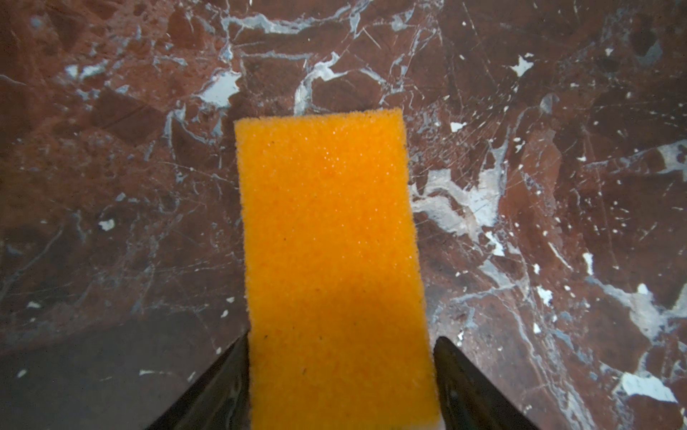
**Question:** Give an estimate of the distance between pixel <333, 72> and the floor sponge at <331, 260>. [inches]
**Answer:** 3.5 in

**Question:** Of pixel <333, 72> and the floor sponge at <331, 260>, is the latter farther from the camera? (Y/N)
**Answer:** N

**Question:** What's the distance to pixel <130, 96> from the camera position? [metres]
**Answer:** 0.116 m

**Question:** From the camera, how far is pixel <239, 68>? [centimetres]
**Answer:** 12.1 cm

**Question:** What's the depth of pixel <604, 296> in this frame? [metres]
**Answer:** 0.117 m

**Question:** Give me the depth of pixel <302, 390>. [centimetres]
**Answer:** 8.8 cm

